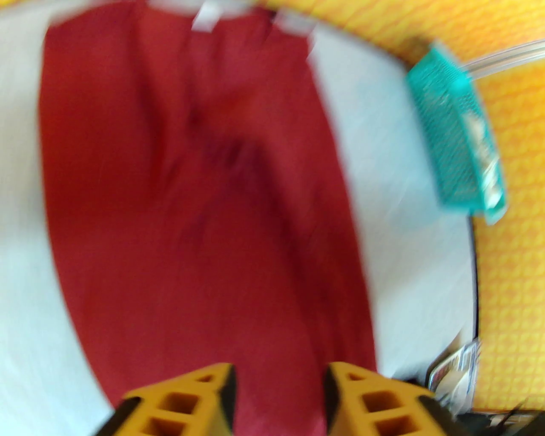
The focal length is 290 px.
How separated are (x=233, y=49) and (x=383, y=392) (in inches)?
12.40

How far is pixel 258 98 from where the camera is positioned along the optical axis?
26.9 cm

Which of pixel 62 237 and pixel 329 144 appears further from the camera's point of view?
pixel 329 144

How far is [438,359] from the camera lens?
41.9 cm

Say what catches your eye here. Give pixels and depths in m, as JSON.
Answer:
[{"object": "shirt", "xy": [191, 213], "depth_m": 0.218}, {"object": "teal basket", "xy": [454, 137], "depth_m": 0.393}]

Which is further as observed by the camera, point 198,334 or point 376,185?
point 376,185

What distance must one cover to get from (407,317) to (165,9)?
1.647ft

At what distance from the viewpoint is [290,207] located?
273mm

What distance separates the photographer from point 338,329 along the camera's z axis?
0.285 m

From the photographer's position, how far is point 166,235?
8.03 inches

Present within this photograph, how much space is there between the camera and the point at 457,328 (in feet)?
1.546

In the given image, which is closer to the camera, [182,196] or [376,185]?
[182,196]

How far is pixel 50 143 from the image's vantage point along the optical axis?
15.6 cm

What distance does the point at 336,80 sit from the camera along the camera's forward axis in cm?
34.7

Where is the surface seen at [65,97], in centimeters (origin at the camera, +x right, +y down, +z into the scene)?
(-16.7, -10.4, 16.1)

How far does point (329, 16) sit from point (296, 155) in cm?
27.2

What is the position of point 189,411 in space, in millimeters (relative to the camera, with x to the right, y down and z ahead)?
(-26, 57, 71)

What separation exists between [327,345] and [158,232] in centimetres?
20.0
